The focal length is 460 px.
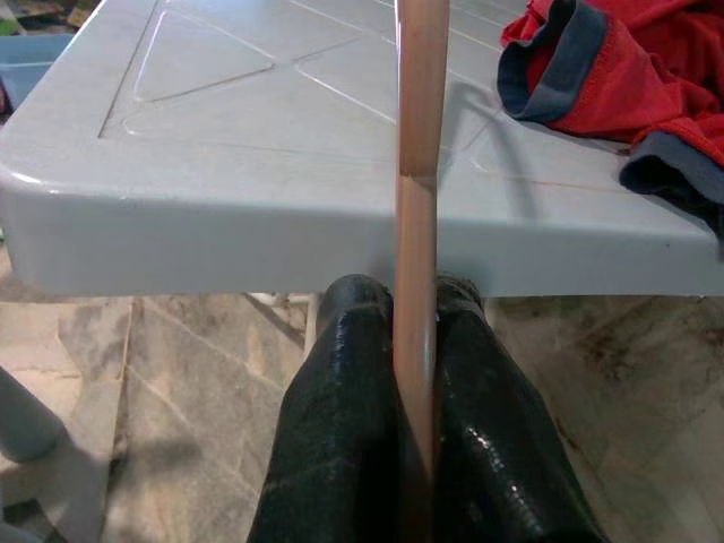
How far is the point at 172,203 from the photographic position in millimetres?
120

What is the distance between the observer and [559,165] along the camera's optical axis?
8.24 inches

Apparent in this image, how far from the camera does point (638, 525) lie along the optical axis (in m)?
0.882

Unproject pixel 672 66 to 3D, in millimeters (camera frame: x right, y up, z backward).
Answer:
(177, 118, -266)

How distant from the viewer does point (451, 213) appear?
15.1 centimetres

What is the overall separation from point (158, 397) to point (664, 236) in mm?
887

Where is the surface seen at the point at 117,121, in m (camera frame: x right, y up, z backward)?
(-0.079, 0.047, -0.145)

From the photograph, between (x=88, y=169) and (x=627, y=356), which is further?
(x=627, y=356)

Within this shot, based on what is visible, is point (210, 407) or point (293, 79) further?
point (210, 407)

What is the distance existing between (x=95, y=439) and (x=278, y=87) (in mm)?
822

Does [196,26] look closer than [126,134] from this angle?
No

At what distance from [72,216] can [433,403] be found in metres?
0.104

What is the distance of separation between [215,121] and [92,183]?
0.053 meters

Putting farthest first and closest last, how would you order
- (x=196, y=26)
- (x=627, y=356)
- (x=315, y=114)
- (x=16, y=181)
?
(x=627, y=356), (x=196, y=26), (x=315, y=114), (x=16, y=181)

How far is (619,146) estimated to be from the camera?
0.824ft

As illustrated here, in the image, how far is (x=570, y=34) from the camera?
0.763ft

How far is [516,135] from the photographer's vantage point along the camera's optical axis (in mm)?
228

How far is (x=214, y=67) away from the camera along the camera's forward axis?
0.648 feet

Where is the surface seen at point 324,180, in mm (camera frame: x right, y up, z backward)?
(-13, 27, -141)

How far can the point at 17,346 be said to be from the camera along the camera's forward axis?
873 millimetres

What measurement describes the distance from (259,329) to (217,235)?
928mm

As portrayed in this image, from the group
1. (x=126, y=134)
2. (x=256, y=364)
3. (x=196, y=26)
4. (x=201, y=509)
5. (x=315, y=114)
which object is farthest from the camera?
(x=256, y=364)

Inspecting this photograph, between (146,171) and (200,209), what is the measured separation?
0.070 feet
